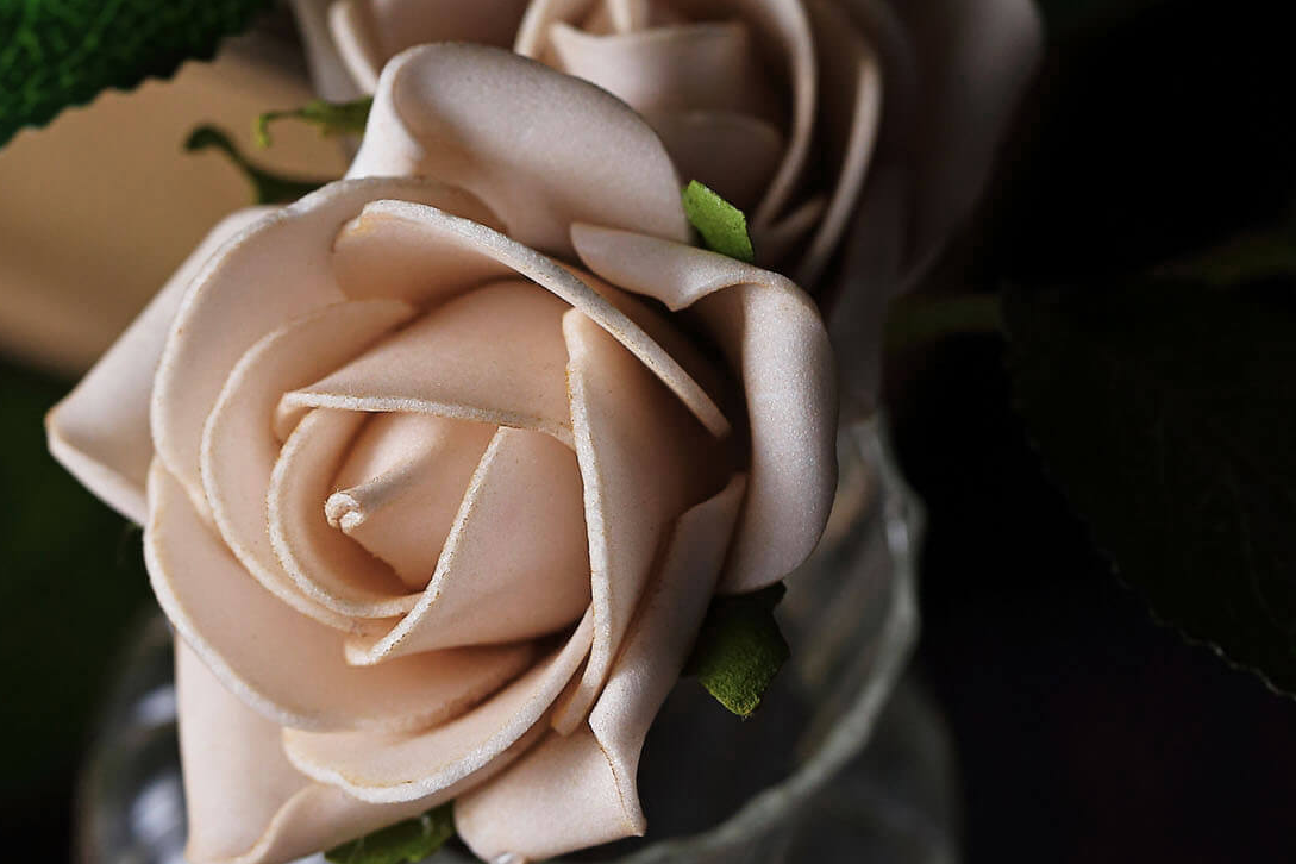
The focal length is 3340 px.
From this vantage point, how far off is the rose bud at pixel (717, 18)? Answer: 35.9 cm
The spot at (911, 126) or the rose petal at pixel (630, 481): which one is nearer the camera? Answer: The rose petal at pixel (630, 481)
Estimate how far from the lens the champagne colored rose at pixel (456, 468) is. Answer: 31.9 cm
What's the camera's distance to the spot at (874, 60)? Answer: 34.6 cm
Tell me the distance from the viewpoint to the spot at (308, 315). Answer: 31.9 cm
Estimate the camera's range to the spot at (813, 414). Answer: 30.8 cm
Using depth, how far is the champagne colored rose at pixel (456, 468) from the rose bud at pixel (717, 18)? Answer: 6.8 cm
